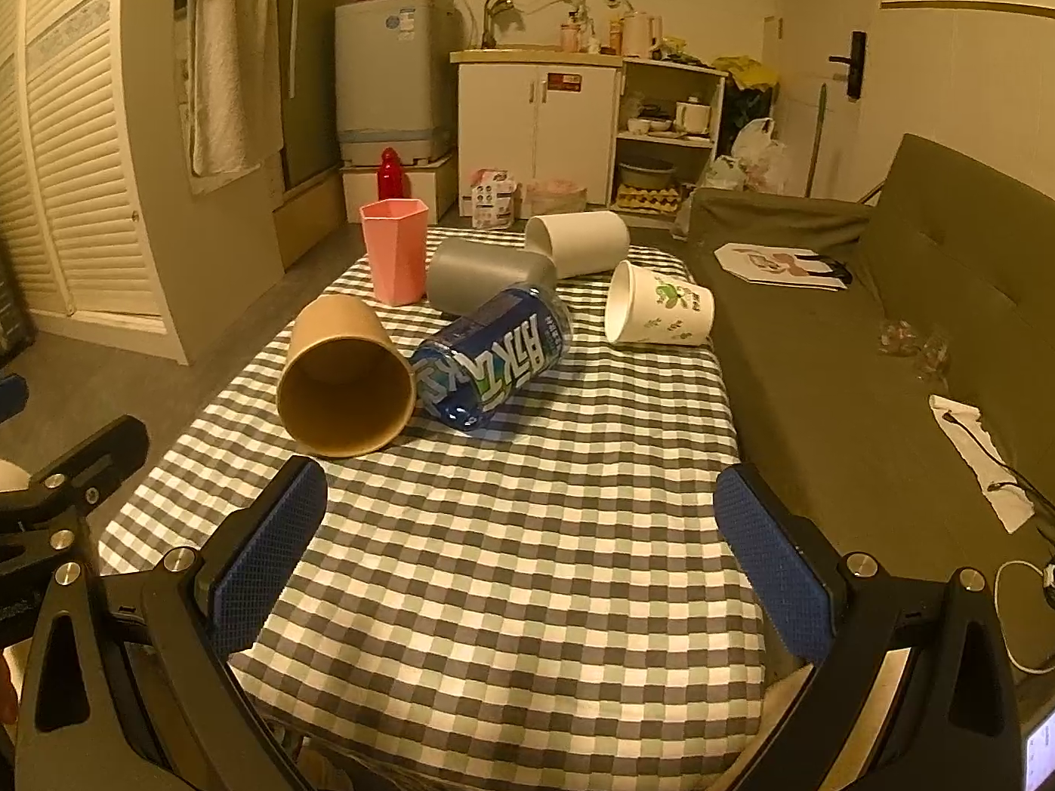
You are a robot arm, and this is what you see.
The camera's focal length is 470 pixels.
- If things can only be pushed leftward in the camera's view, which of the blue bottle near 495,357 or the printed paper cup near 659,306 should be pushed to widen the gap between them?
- The blue bottle.
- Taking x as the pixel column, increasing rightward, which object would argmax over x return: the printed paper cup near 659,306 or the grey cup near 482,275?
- The printed paper cup.
